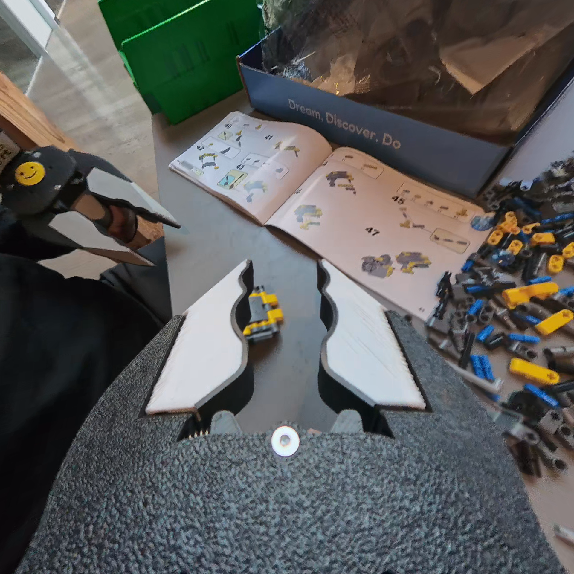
- How far apart, point to point, are point (179,150) and the grey table @ (217,248)? (Unit: inches) Return JSON.
- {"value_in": 7.7}
- How much is the distance from point (98,162) to point (4,283)? (Unit: inches) Return JSON.
- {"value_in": 5.7}
- Quick one: depth of point (179,150)? (Unit: inches) Return JSON.
- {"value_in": 13.7}
- How far back from the lens is the grey table @ (217,248)? (Unit: inches) Return JSON.
- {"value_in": 10.3}
- How far away does point (152,80) sit from the point where this was shot? (Unit: inches) Return JSON.
- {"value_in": 12.5}
